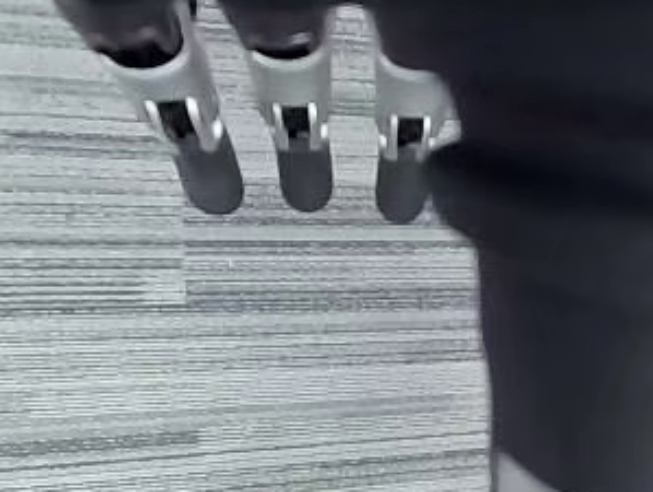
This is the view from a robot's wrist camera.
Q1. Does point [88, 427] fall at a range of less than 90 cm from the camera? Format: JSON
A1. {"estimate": true}

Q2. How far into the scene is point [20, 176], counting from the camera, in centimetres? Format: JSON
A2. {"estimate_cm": 63.3}

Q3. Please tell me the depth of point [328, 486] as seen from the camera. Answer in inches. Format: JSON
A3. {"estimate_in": 22.4}

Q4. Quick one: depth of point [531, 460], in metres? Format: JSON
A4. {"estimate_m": 0.061}

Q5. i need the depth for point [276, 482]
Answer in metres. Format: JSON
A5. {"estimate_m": 0.566}

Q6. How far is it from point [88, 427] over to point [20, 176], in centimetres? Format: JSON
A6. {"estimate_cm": 23.4}

